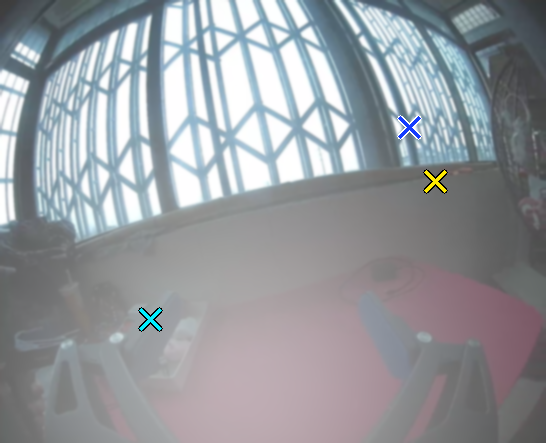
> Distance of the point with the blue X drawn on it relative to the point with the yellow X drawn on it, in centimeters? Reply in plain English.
About 33.3 cm apart.
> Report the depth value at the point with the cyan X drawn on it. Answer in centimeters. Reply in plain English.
Approximately 8.1 cm.
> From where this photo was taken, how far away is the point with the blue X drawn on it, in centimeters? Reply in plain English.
77.9 cm from the camera.
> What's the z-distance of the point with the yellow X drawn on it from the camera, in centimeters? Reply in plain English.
I'd say 66.1 cm.
